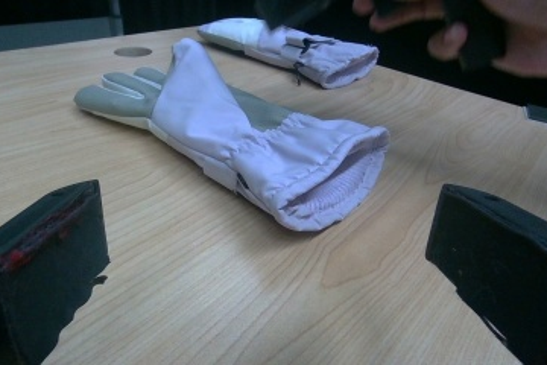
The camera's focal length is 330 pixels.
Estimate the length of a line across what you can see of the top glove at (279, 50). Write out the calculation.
True span ≈ 24.1 cm
Edge pixels: (197, 31), (367, 71)
Apparent span = √((367 − 197)² + (71 − 31)²) = 175 px
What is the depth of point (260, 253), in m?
0.169
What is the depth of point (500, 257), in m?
0.068
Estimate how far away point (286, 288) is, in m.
0.153
